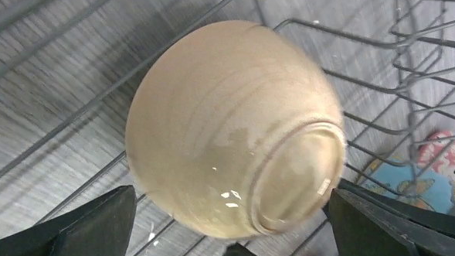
would 0.1 m of forward travel leave the gripper short of the rack located at (418,42)
(yes/no)

yes

How far do I need to slide sideways to line up with the rack located at (418,42)?

right 0.178 m

